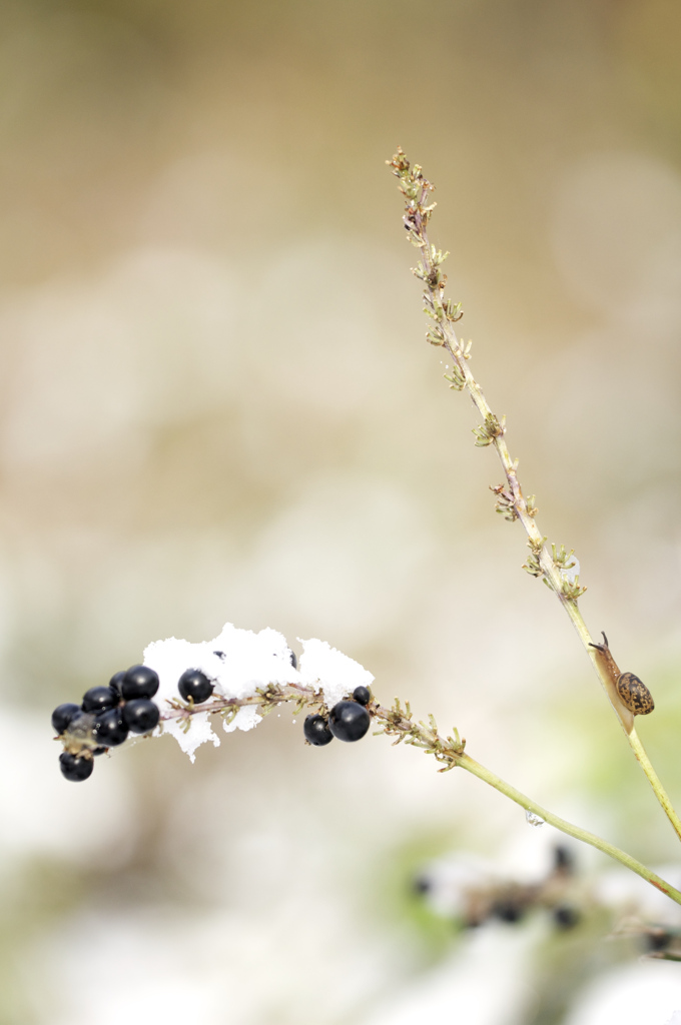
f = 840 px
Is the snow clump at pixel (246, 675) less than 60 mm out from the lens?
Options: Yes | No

No

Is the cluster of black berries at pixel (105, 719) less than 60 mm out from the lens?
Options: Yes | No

No

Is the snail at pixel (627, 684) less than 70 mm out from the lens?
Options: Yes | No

No

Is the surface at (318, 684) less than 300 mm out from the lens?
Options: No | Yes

Yes

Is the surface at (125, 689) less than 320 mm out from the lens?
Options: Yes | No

Yes

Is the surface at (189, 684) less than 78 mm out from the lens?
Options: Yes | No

No

